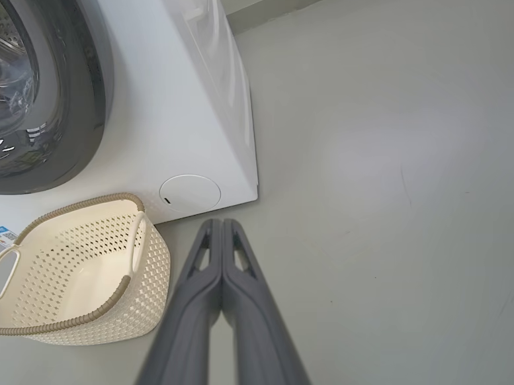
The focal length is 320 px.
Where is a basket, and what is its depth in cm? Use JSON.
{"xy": [83, 295], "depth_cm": 60.9}
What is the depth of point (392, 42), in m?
0.724
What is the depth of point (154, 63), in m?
0.376
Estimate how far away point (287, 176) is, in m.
0.587
